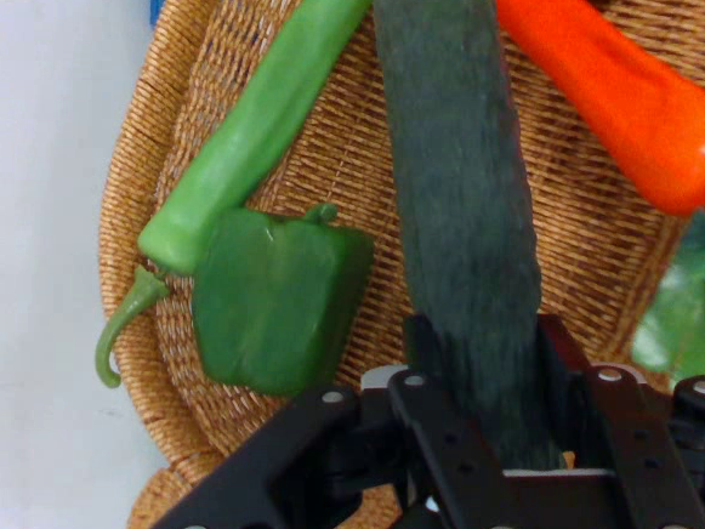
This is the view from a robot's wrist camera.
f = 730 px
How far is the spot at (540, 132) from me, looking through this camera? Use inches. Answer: Depth: 12.7 inches.
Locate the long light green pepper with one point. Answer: (261, 128)
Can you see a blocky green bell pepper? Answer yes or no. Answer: yes
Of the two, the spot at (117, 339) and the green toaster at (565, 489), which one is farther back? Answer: I can't tell, because I don't see any green toaster.
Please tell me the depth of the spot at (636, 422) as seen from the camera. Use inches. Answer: Roughly 4.9 inches from the viewpoint.
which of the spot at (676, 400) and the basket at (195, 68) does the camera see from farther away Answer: The basket at (195, 68) is further.
